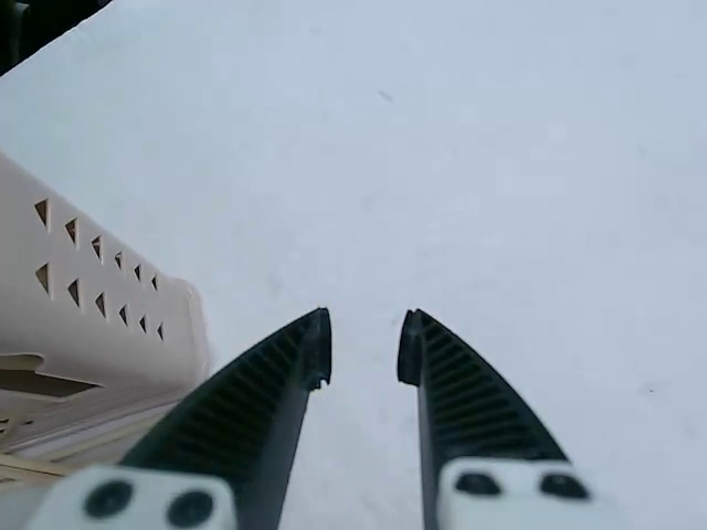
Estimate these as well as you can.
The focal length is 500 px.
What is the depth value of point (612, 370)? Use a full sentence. The camera is separated from point (612, 370) by 0.26 m.
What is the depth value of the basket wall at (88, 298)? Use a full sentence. The camera is separated from the basket wall at (88, 298) by 0.19 m.
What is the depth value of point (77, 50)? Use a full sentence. The camera is separated from point (77, 50) by 0.40 m.
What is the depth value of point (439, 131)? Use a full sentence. The camera is separated from point (439, 131) by 0.32 m.
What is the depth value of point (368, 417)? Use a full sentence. The camera is separated from point (368, 417) by 0.27 m.
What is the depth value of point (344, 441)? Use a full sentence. The camera is separated from point (344, 441) by 0.26 m.
